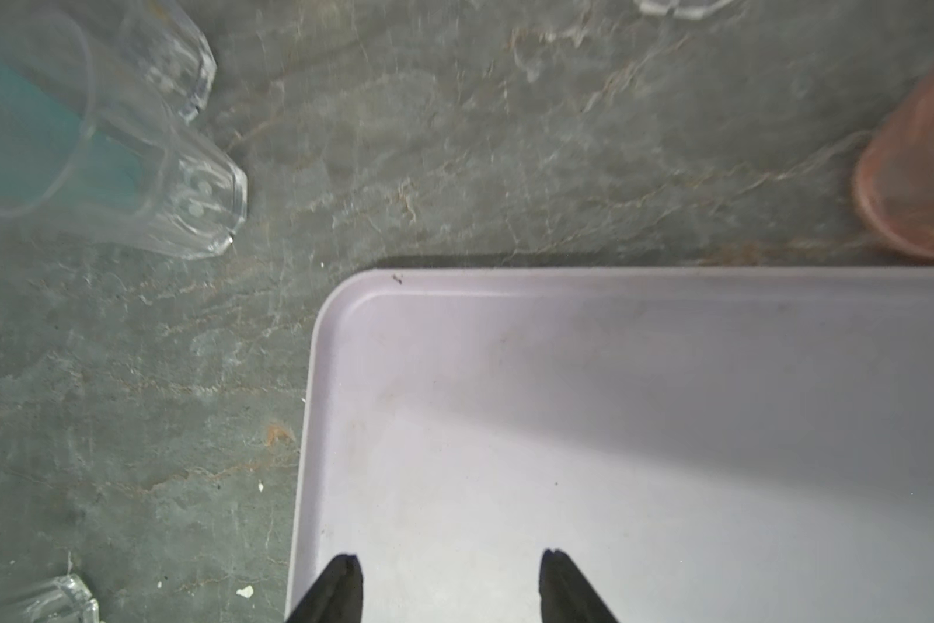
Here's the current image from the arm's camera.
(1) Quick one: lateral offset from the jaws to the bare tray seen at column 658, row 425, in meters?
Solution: Should be 0.089 meters to the right.
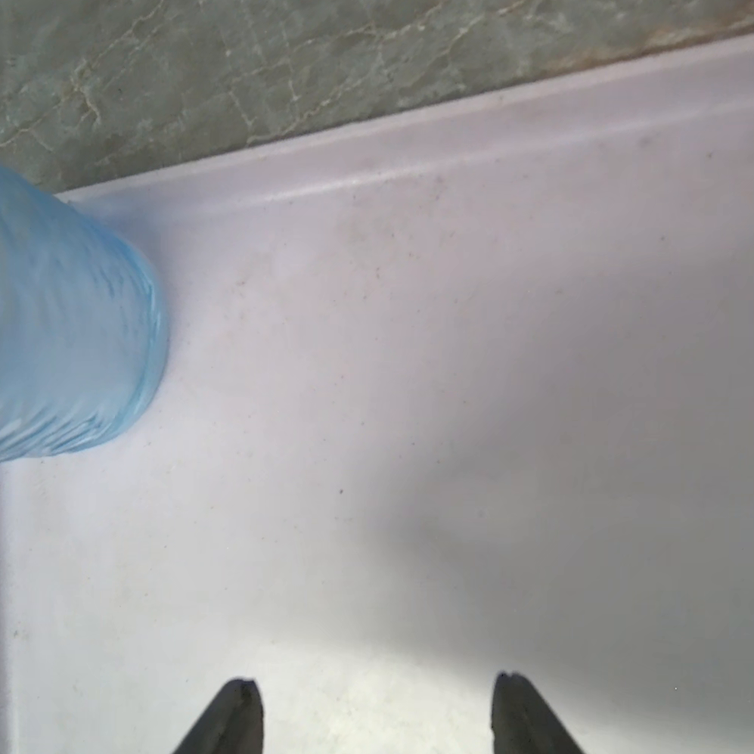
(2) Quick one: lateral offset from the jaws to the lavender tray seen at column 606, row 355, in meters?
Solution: Should be 0.058 meters to the right.
